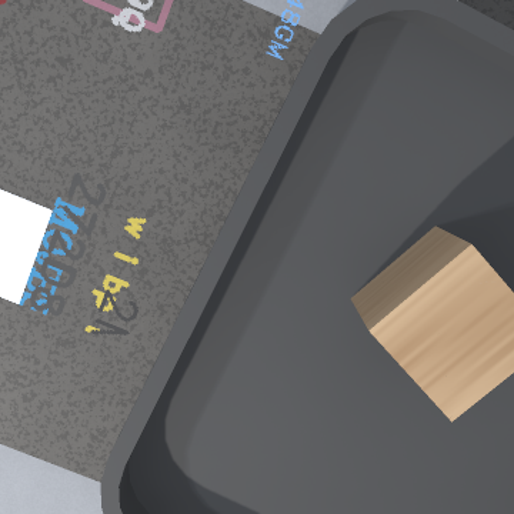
Q: left or right of the gripper, the block located at (450, 321)?
A: Right
Q: left or right of the gripper, the tray located at (356, 203)?
A: Right
Q: left or right of the gripper, the spot at pixel (360, 156)?
A: Right
Q: left or right of the gripper, the spot at pixel (509, 459)?
A: Right
Q: how far forward must the claw go to be level with the block located at (450, 321)
A: About 8.1 cm
Q: Would the gripper still be short of the tray located at (356, 203) after advancing 5 cm in the direction it points? Reply YES or NO.
A: YES
